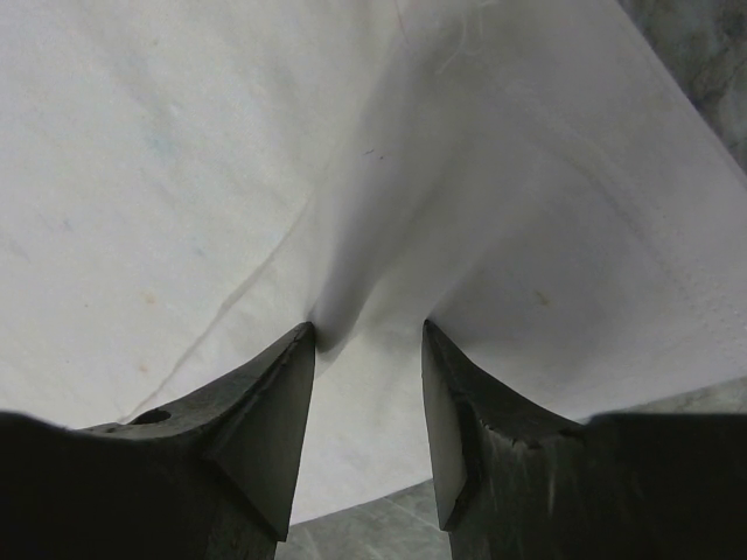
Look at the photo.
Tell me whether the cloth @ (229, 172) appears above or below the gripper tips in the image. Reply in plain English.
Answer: The cloth @ (229, 172) appears above the gripper tips in the image.
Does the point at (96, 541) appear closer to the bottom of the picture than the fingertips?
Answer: Yes.
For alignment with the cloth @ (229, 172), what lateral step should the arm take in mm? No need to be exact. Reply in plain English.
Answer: For the cloth: 39 mm left.
